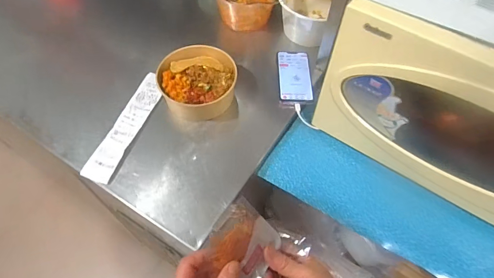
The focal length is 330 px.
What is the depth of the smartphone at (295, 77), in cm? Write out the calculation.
Opposite edges: (293, 52), (297, 103)
Actual size across the view ≈ 11.2 cm
Size in the image = √((297 − 293)² + (103 − 52)²) = 51 px
Distance from the camera = focal length × actual size ÷ size in the image = 330 × 11.2 ÷ 51 = 72.5 cm
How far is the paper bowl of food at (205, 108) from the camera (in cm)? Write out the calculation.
Opposite edges: (156, 78), (237, 78)
Actual size across the view ≈ 16.7 cm
Size in the image = 237 − 156 = 81 px
Distance from the camera = focal length × actual size ÷ size in the image = 330 × 16.7 ÷ 81 = 68.0 cm
